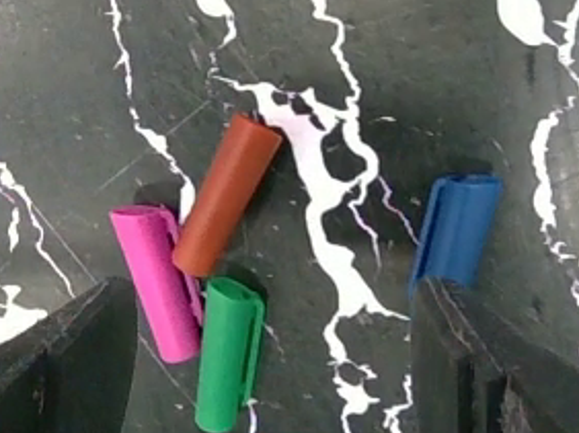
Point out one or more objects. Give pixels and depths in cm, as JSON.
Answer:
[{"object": "blue cap", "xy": [458, 230], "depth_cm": 18.1}, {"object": "red-brown cap", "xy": [228, 195], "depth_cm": 18.9}, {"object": "magenta cap", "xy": [152, 286], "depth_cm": 20.3}, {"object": "green cap", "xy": [228, 358], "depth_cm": 20.6}]

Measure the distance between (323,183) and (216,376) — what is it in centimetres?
5.7

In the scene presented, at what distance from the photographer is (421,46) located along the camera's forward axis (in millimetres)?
180

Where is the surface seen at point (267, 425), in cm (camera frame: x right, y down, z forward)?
(-0.6, 5.7, 22.1)

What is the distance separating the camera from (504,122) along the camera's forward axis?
18.1 cm

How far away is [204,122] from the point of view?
19.7 cm

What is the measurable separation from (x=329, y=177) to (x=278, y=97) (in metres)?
0.023

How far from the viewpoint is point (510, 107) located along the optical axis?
0.591ft

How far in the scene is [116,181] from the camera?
207mm

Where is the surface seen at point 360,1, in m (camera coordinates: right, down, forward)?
(0.016, -0.048, 0.180)

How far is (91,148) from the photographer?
0.675 feet

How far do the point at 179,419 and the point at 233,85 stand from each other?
96mm

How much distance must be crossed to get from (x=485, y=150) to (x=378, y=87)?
2.9cm

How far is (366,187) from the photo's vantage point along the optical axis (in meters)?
0.194

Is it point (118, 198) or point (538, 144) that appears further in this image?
point (118, 198)

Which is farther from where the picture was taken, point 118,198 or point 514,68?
point 118,198

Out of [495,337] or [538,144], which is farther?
[538,144]

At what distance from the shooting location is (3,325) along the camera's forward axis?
0.229 meters
